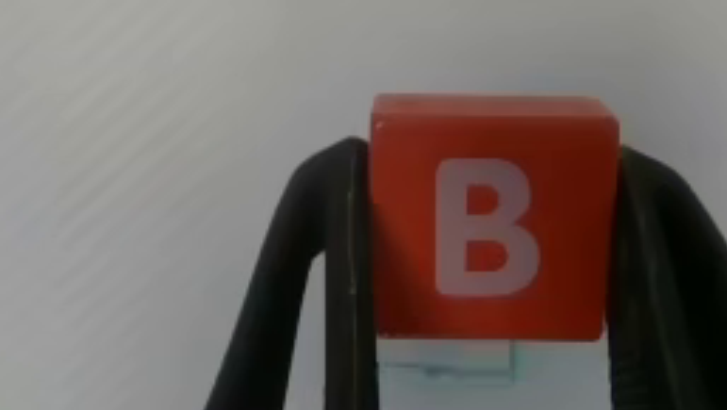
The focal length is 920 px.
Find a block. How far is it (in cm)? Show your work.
Location: (490, 162)
Endpoints: (374, 217), (612, 217)
Span in pixels = 612 - 374 = 238 px
Actual span ≈ 2.9 cm
Depth = focal length × actual span / span in pixels = 920 × 2.9 / 238 = 11.2 cm
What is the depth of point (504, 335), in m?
0.116
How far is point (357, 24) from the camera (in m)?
0.207
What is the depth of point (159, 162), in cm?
21.2
